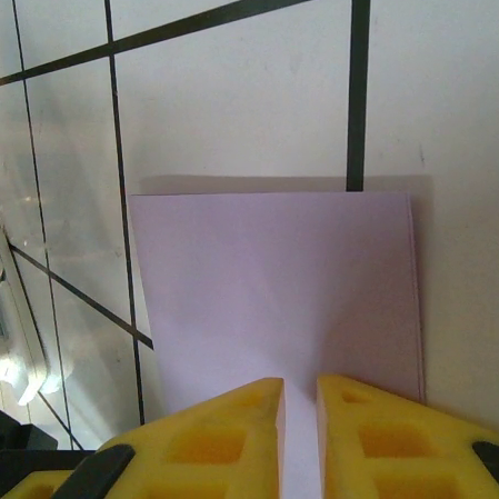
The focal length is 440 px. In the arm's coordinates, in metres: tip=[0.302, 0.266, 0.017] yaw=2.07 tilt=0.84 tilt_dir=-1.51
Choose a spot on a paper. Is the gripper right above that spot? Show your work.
Paper: at (292, 287)
Where the gripper would land: (316, 390)
Error right in the picture: about -0.006 m
Error up in the picture: about 0.023 m
Picture right, in the arm's axes = (cos(yaw), sin(yaw)) = (cos(2.07), sin(2.07)) = (-0.479, 0.878)
Picture up, in the arm's axes = (-sin(yaw), cos(yaw)) = (-0.878, -0.479)
Move = error right * picture right + error up * picture up = -0.006 * (-0.479, 0.878) + 0.023 * (-0.878, -0.479) = (-0.017, -0.016) m
Goal = tip + move = (0.302, 0.266) + (-0.017, -0.016) = (0.285, 0.250) m
Length of the move = sqrt((-0.017)^2 + (-0.016)^2) = 0.023 m
Lined up (within 0.02 m)? 0.023 >= 0.02, so no
